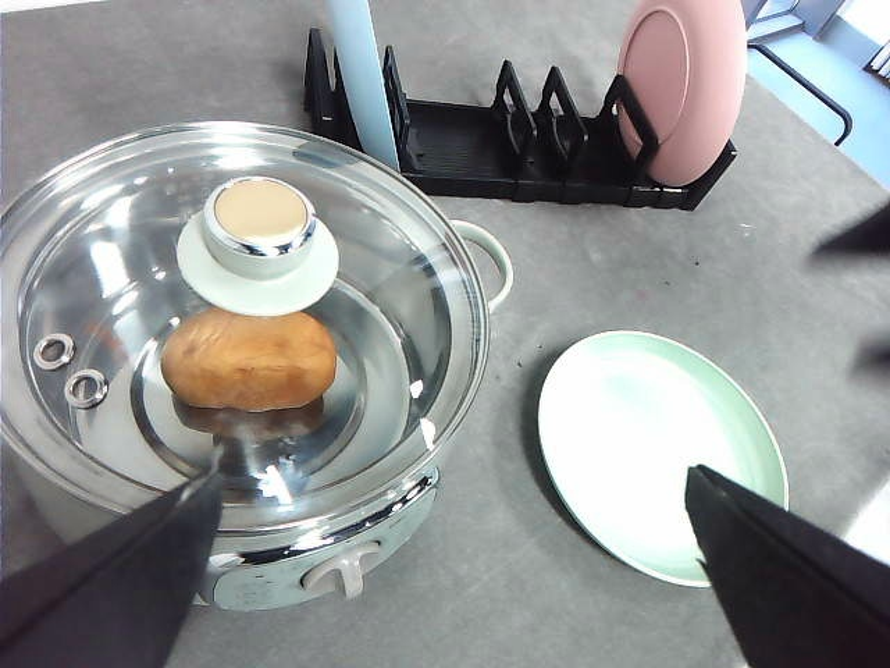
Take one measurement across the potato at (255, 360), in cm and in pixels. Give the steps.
True size ≈ 9.2 cm
Edges: (162, 355), (334, 366)
Size in pixels = √((334 - 162)² + (366 - 355)²) = 172 px
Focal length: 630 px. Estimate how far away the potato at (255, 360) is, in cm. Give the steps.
Distance from the camera = focal length × true size / size in pixels = 630 × 9.2 / 172 = 33.7 cm
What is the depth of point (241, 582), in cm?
28.0
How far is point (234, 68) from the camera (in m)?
0.621
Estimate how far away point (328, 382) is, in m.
0.369
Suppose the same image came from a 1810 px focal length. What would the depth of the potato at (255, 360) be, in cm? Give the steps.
Distance from the camera = focal length × true size / size in pixels = 1810 × 9.2 / 172 = 96.8 cm
